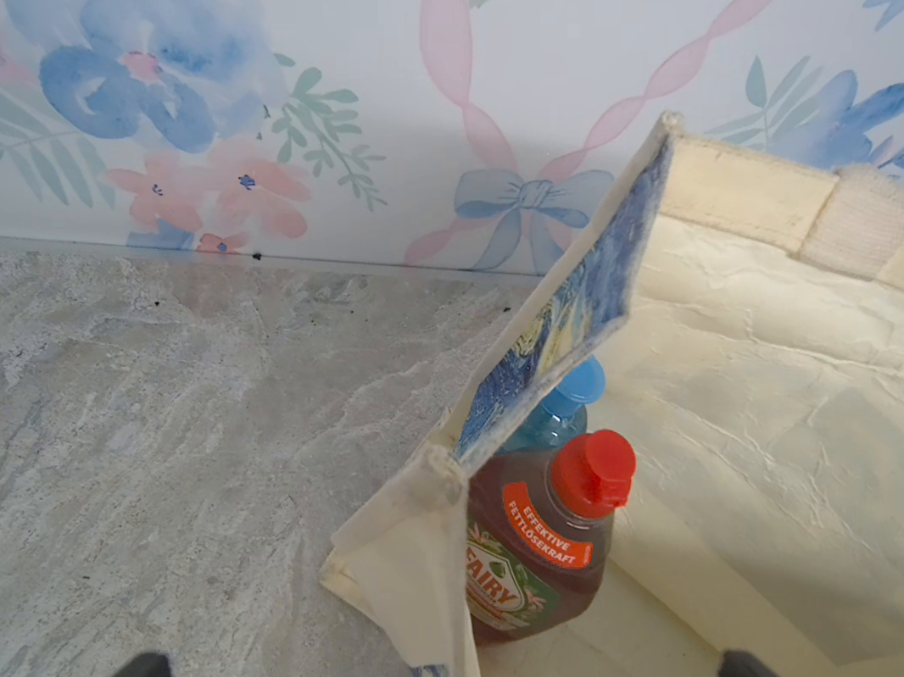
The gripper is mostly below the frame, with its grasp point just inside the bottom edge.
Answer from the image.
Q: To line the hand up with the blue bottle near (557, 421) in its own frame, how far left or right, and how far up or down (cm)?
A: 5.8 cm right / 7.7 cm down
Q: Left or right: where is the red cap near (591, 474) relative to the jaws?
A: right
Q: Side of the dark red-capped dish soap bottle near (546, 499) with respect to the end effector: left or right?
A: right
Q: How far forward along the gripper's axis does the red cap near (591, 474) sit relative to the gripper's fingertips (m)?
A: 0.112 m
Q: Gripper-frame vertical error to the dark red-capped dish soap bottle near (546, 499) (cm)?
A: 7.0 cm down
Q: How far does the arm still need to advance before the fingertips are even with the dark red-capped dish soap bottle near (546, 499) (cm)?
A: 12.3 cm
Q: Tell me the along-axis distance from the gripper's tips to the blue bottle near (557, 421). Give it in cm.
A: 18.8 cm
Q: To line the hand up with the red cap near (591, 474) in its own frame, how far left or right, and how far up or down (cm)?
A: 5.5 cm right / 5.0 cm down
